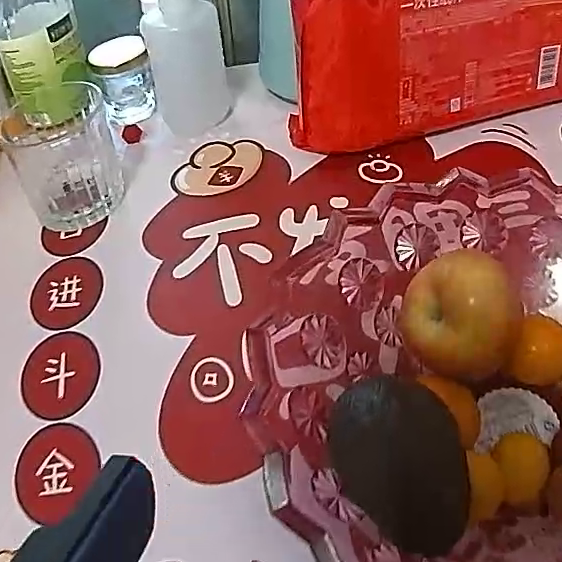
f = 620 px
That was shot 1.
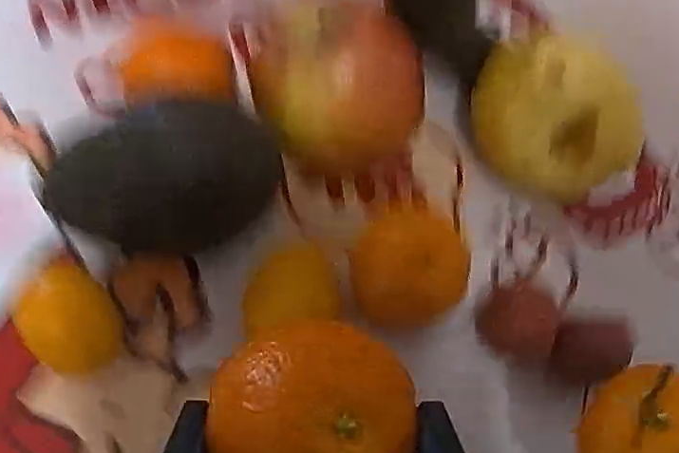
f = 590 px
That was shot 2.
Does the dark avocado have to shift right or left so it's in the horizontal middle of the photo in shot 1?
left

